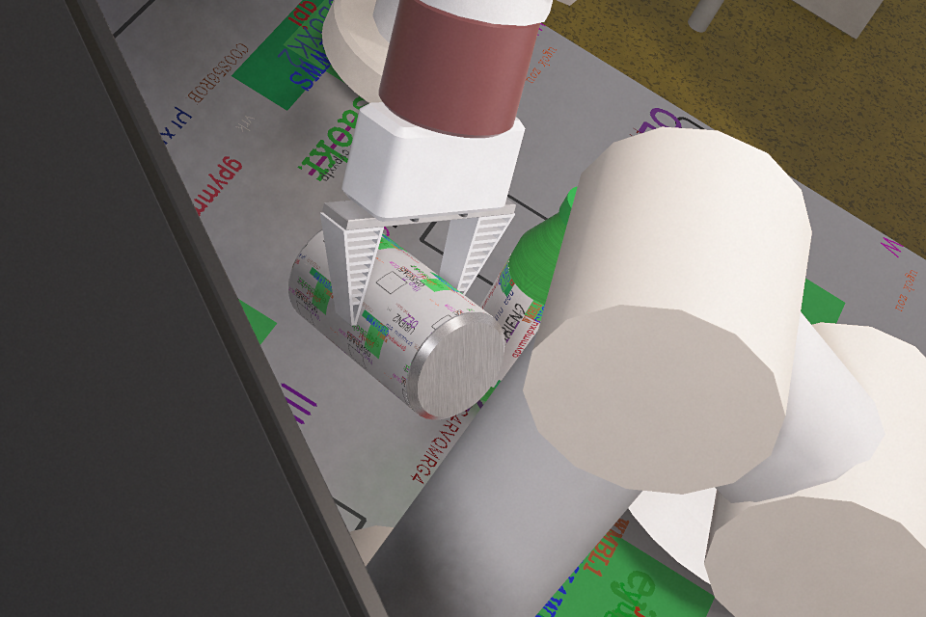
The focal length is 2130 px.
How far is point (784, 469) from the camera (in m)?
0.882
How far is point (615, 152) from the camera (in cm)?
86.7
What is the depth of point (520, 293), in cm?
132.3
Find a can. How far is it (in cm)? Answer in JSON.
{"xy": [405, 329], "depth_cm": 112.7}
